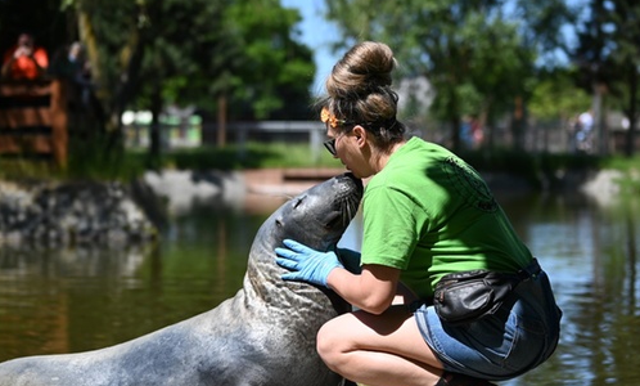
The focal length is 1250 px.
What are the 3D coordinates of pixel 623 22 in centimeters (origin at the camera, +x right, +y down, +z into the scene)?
(1316, -738, 5457)

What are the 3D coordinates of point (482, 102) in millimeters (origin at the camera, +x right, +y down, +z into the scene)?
(6106, -3405, 47200)

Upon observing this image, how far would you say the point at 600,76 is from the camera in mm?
54569

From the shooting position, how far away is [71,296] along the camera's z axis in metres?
12.5

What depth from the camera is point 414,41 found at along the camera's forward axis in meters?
45.3

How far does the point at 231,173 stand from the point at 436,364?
1327 inches

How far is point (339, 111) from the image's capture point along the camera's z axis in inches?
208

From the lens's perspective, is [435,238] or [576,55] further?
[576,55]

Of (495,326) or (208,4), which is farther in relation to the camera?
(208,4)

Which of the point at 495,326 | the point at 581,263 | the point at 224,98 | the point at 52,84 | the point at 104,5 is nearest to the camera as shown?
the point at 495,326

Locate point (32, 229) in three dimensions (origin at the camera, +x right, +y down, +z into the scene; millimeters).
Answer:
(-4450, 567, 19289)

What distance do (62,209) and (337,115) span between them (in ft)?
48.8

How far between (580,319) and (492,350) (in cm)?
631

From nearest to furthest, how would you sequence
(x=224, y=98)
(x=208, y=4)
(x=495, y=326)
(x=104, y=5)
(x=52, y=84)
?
(x=495, y=326) → (x=52, y=84) → (x=104, y=5) → (x=208, y=4) → (x=224, y=98)

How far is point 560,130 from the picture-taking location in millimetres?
48522

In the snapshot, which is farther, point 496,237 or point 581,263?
point 581,263

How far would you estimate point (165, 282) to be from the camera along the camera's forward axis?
45.0ft

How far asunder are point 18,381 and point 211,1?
42.1m

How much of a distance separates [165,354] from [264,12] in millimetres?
22478

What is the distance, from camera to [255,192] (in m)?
37.1

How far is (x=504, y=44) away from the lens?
45437 mm

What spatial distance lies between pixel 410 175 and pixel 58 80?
1484cm

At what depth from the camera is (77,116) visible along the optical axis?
20.9m
